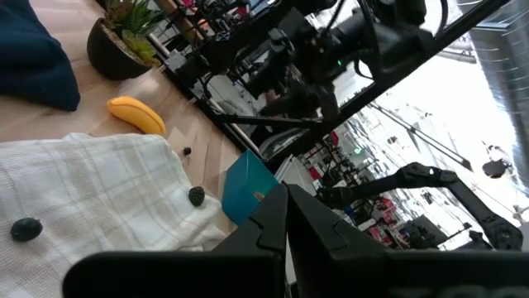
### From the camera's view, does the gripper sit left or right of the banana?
Right.

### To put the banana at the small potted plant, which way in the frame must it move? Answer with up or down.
Up.

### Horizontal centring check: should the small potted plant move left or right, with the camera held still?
Right.

